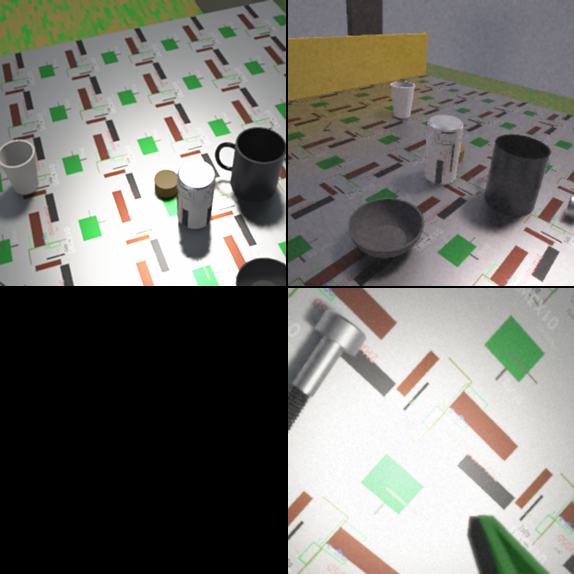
From where the picture was taken, the point at <532, 424> is about 44.2cm away.
From the point at <410, 473> to the bolt at <308, 381> it is 12.9cm.
The distance from the camera to the bolt at <308, 381> is 33.8cm.
Relative to the camera, the point at <514, 311> sits at a depth of 41.4cm.
